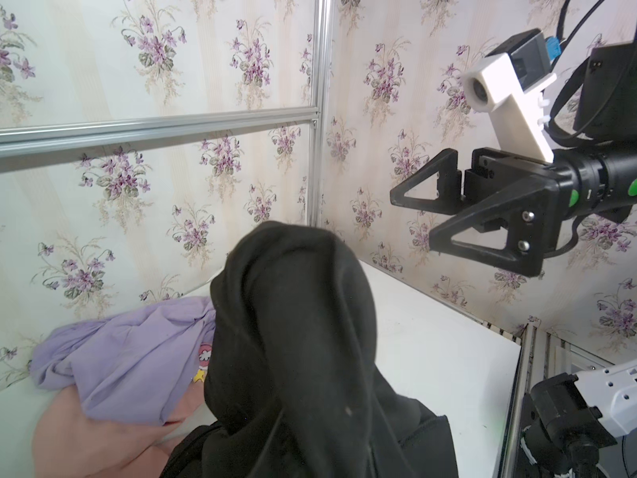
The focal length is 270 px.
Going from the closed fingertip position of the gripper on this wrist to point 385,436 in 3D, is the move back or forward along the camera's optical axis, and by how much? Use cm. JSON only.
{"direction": "back", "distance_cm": 2.9}

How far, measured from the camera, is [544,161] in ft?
0.641

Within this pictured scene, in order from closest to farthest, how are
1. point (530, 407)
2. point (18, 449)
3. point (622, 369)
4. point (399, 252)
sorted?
point (622, 369) < point (18, 449) < point (530, 407) < point (399, 252)

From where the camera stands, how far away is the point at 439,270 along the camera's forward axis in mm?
796

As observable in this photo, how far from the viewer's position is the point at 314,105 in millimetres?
848

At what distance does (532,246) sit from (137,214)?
2.299 feet

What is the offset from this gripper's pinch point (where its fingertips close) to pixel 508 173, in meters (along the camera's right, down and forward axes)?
(0.145, -0.098, 0.107)

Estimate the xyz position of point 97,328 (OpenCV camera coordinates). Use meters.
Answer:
(-0.446, 0.170, 0.569)

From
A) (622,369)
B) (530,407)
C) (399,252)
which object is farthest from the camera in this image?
(399,252)

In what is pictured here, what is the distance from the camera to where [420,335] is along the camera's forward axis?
0.634 meters

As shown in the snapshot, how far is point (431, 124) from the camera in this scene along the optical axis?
675 mm

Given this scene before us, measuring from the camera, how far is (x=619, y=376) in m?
0.338

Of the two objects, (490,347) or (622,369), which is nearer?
(622,369)

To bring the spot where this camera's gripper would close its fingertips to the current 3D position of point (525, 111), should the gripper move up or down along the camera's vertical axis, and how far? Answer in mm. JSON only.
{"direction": "up", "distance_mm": 136}

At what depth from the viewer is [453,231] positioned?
187 mm

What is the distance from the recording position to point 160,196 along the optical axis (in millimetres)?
636

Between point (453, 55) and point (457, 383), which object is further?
point (453, 55)

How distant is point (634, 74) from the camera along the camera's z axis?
178 mm

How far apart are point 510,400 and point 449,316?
206 millimetres

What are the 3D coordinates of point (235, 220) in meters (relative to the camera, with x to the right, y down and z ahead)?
(-0.244, -0.052, 0.806)

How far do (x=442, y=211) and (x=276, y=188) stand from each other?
667 millimetres

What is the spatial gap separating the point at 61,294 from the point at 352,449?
2.327 feet

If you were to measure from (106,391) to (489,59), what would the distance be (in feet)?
1.923

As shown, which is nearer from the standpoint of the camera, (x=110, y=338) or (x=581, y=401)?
(x=581, y=401)

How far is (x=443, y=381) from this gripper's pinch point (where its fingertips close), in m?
0.560

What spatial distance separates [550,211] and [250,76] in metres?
0.712

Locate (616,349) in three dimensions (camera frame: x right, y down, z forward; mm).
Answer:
(677, 234, 577)
